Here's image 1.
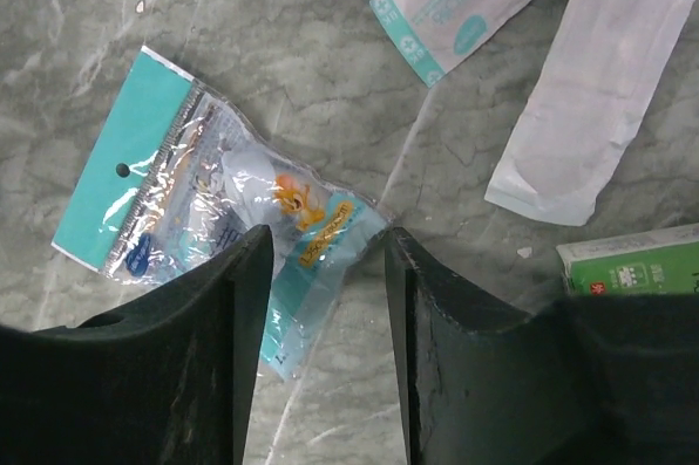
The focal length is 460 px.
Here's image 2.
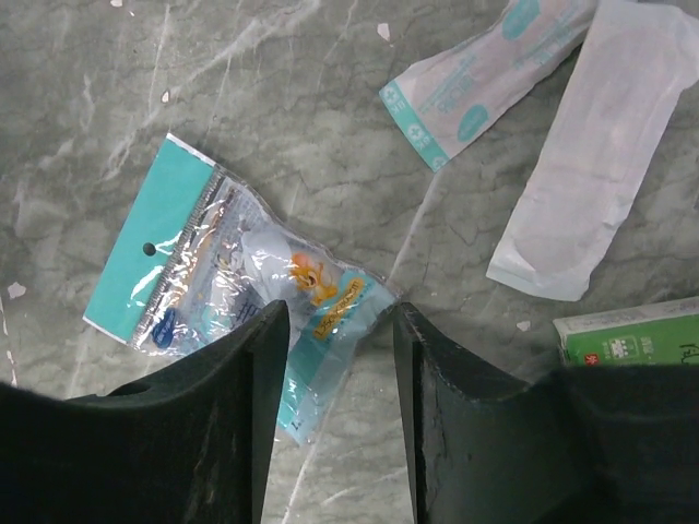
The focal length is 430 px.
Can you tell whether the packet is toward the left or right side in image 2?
Left.

